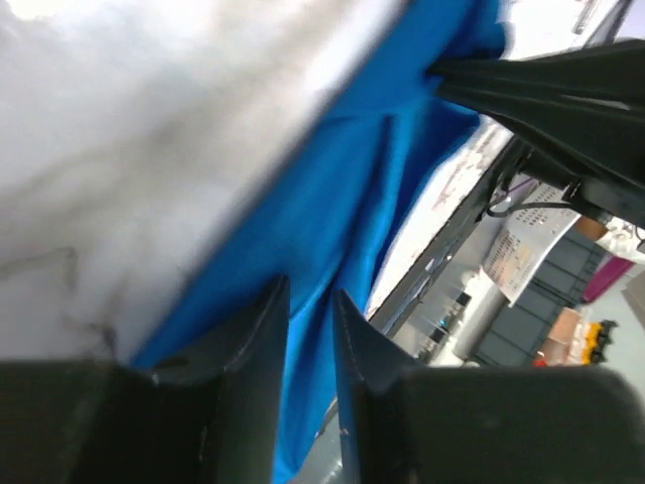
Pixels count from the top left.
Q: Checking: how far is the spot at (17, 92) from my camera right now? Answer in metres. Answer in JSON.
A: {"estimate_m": 0.058}
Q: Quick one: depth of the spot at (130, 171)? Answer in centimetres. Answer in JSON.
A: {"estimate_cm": 7.9}
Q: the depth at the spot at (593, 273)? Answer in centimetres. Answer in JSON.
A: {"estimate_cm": 240.2}
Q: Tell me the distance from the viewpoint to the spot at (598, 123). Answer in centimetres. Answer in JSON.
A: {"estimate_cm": 11.1}
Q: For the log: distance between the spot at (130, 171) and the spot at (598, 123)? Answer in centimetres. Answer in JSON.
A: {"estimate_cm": 12.3}
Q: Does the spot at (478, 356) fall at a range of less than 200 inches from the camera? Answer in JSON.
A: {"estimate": true}
